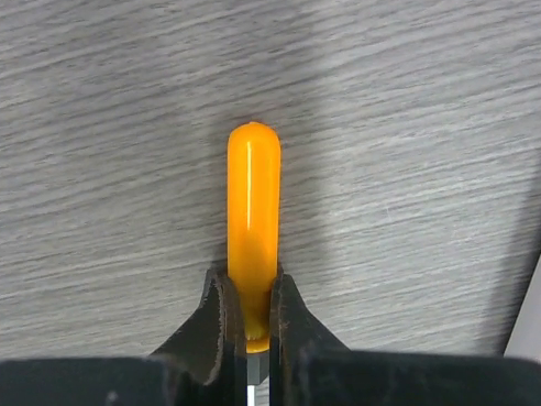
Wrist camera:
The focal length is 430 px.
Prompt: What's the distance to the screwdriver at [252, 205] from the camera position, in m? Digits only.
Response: 0.124

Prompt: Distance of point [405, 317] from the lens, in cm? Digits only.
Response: 15.7

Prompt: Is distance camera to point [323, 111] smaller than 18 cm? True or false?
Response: True.

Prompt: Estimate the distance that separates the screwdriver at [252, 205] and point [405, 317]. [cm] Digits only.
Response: 7.6

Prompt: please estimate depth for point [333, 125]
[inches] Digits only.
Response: 5.3

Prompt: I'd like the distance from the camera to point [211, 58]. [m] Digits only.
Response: 0.127

